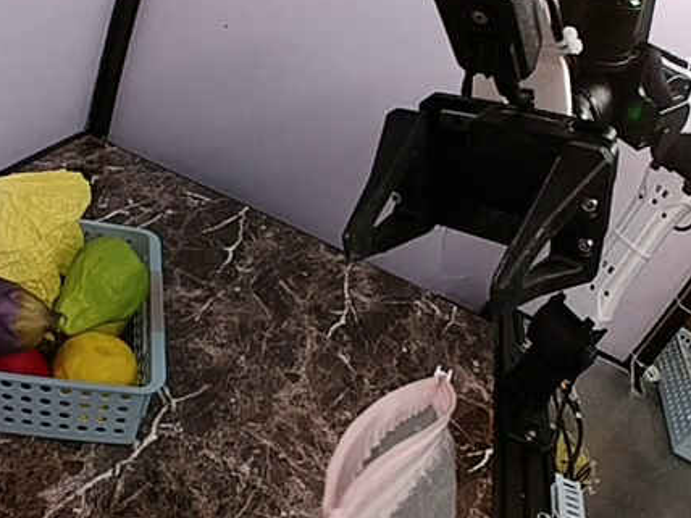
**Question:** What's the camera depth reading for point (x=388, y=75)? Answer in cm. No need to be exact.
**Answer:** Depth: 75 centimetres.

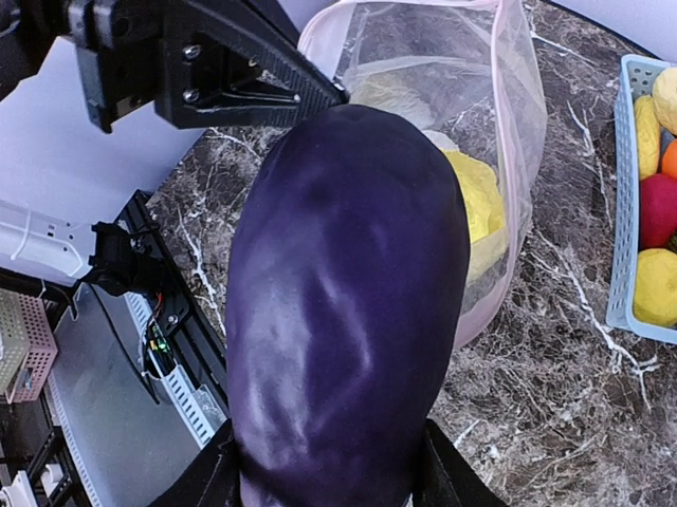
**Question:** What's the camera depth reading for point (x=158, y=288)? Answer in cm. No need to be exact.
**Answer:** Depth: 52 centimetres.

